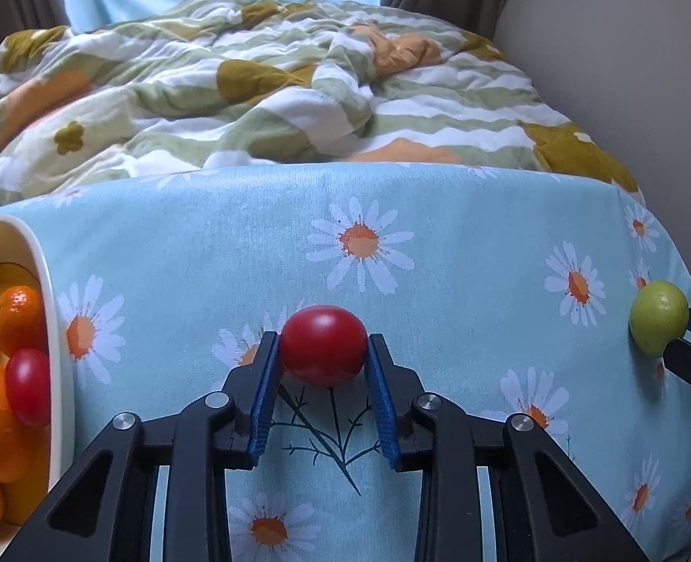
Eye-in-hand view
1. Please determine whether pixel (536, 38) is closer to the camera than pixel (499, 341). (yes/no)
No.
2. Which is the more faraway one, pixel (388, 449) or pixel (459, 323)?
Pixel (459, 323).
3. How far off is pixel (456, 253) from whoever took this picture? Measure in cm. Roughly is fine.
16 centimeters.
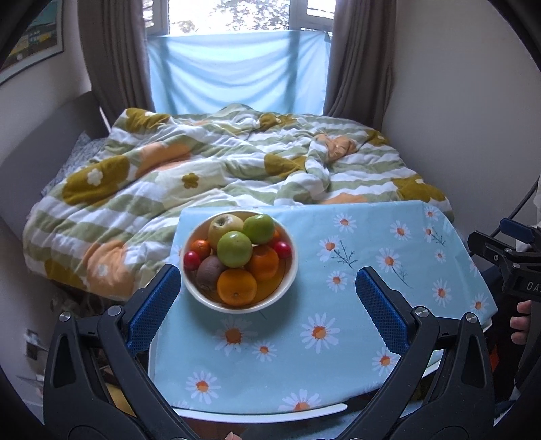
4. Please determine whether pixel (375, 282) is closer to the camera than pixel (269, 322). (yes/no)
Yes.
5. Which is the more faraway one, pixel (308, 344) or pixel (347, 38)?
Pixel (347, 38).
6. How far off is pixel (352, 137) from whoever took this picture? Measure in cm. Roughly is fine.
102 centimeters.
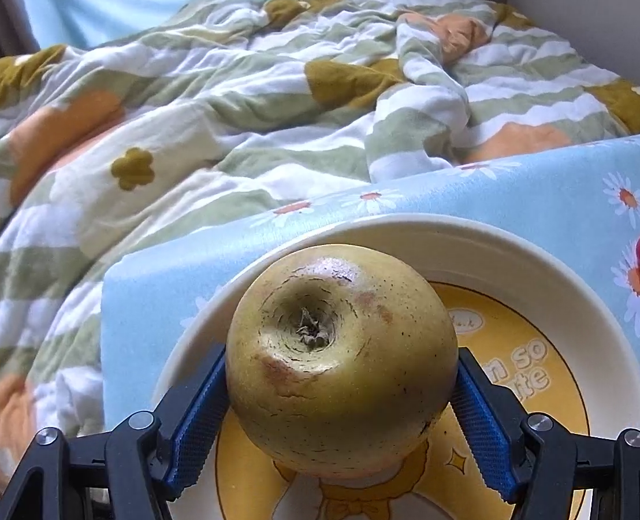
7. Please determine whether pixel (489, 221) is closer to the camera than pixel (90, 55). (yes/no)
Yes.
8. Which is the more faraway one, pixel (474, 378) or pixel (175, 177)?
Pixel (175, 177).
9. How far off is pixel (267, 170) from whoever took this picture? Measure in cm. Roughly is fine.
45 centimeters.
